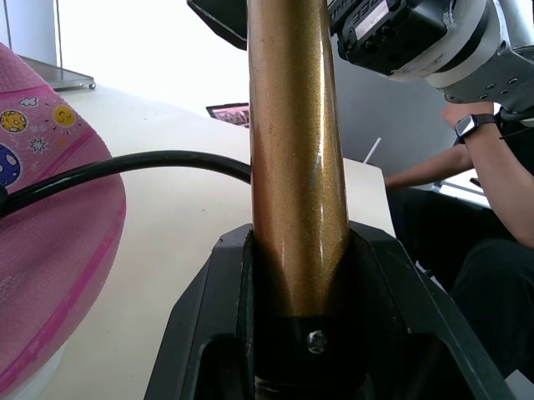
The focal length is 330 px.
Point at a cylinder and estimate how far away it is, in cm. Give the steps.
Location: (299, 203)
Endpoints: (252, 159), (340, 156)
Apparent size = √((340 - 252)² + (159 - 156)²) = 88 px
True size ≈ 2.3 cm
Distance from the camera = focal length × true size / apparent size = 330 × 2.3 / 88 = 8.6 cm
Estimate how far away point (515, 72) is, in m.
0.201
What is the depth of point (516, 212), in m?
0.625
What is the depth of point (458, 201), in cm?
87.9
